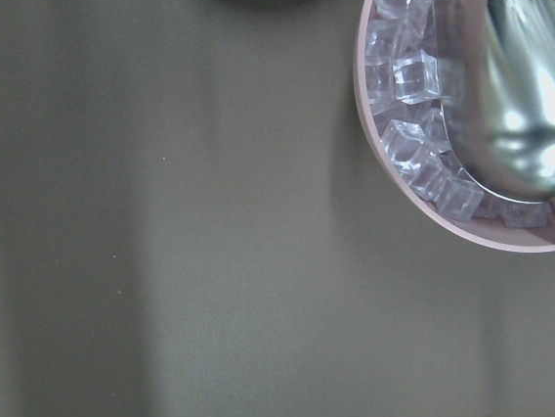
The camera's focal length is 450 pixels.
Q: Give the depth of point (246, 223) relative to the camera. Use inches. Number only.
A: 12.5
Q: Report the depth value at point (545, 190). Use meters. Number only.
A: 0.228
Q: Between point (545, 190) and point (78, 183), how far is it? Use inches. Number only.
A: 11.0
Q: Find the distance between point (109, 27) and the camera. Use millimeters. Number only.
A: 291
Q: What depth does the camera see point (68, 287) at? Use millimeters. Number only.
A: 311
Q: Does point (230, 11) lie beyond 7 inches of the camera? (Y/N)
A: Y
